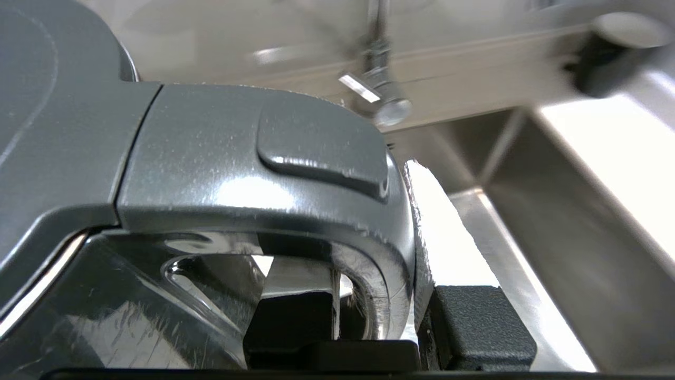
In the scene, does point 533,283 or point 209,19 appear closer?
point 209,19

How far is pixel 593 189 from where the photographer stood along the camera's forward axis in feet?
1.542

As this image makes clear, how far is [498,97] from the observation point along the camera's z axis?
57.2cm

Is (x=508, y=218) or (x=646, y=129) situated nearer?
(x=646, y=129)

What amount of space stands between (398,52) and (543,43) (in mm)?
263

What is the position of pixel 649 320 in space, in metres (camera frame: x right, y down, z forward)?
(0.392, 0.158, 0.427)

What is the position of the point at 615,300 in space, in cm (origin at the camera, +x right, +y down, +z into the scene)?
(38.2, 14.5, 46.7)

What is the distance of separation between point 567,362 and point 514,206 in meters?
0.262

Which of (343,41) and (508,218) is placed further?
(508,218)

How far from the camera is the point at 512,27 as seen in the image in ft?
1.866

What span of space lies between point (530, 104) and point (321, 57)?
0.348 meters

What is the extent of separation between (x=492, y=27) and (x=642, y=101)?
259 millimetres

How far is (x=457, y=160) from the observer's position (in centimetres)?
62.5

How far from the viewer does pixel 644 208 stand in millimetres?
440

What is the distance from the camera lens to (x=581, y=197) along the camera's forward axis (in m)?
0.489

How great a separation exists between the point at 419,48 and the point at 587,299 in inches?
18.31

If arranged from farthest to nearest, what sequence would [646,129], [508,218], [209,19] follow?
[508,218], [646,129], [209,19]

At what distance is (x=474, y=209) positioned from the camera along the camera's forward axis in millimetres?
708

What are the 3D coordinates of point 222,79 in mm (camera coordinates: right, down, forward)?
(-167, -168, 502)

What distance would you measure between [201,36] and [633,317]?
67.3cm

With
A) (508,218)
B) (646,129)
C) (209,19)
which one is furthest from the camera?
(508,218)

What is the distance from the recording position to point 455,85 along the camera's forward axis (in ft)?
1.886

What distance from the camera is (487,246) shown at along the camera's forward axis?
662mm
